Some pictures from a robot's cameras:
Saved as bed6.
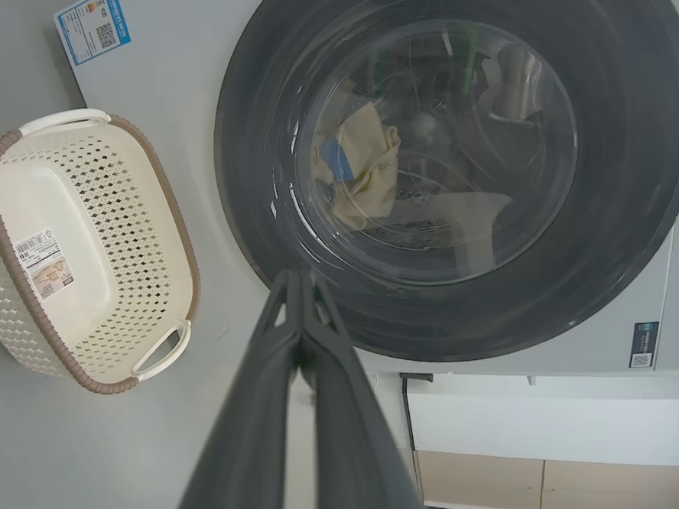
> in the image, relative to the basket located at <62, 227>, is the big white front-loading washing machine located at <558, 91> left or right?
right
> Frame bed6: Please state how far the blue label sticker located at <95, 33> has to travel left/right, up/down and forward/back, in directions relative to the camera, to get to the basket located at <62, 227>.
left: 2.1 inches, down: 10.2 inches, forward: 0.8 inches
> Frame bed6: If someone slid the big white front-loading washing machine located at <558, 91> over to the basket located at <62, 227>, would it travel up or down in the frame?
down
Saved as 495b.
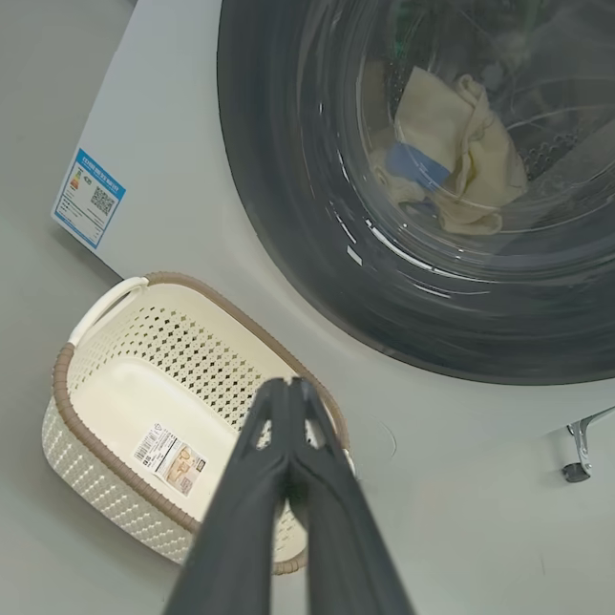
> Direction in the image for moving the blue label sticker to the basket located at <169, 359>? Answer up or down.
down
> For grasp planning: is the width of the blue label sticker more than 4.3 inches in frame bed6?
no
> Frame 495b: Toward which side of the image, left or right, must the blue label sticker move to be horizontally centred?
right
